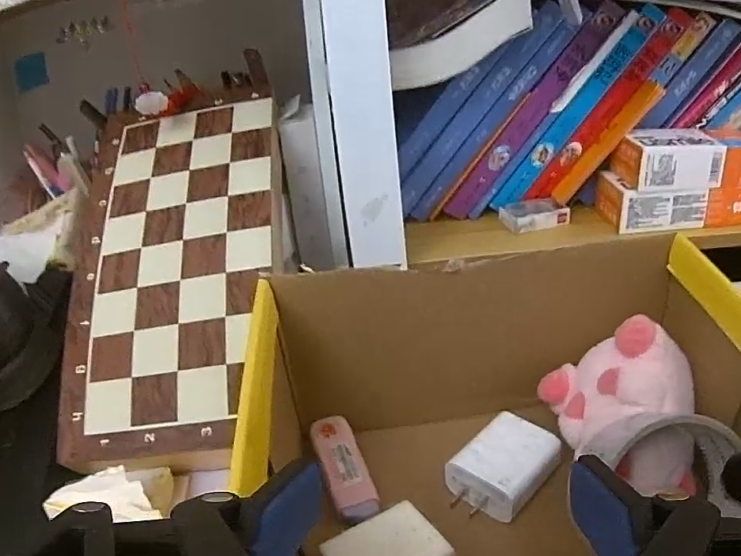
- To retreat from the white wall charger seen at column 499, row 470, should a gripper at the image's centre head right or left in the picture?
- left
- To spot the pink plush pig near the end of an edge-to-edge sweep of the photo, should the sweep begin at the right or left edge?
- left
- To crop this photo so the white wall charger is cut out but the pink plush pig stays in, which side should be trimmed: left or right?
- left
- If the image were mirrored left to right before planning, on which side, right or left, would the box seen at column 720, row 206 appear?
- left
